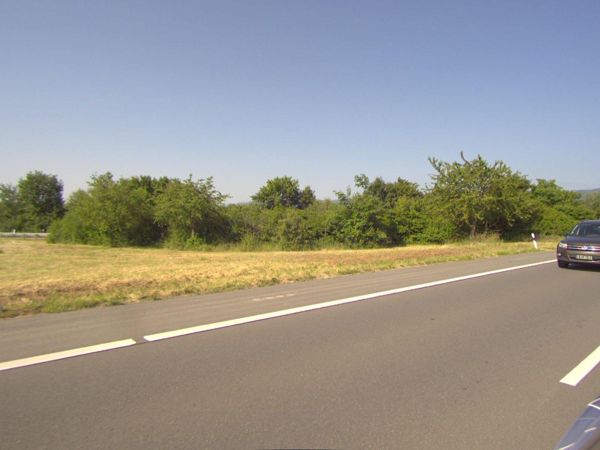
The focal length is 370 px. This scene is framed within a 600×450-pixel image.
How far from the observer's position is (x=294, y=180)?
57622 mm

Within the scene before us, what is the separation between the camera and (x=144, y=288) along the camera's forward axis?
9092mm

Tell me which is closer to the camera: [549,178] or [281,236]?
[281,236]

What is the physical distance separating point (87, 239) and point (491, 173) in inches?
1576

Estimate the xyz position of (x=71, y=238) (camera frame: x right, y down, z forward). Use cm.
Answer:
(-2401, 136, 3925)

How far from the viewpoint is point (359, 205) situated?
3413 centimetres

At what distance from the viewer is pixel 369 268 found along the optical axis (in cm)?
1208

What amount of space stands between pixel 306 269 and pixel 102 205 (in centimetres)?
2783

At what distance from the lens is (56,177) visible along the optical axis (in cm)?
6574

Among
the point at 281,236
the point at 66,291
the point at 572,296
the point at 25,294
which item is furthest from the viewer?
the point at 281,236

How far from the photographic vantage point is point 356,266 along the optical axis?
1321 centimetres

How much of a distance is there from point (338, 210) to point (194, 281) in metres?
30.9

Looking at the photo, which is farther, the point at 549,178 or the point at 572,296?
the point at 549,178

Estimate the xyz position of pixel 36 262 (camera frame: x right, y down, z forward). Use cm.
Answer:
(-1414, 194, 2002)

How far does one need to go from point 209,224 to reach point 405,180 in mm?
35645

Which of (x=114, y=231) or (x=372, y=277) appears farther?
(x=114, y=231)

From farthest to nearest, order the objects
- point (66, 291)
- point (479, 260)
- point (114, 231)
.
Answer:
1. point (114, 231)
2. point (479, 260)
3. point (66, 291)

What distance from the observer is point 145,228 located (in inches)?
1457

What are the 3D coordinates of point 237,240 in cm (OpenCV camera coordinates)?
(-588, 138, 3509)

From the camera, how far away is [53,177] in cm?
6443

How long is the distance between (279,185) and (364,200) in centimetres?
2293

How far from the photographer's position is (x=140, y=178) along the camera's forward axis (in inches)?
2305

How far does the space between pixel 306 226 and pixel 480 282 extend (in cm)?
2448
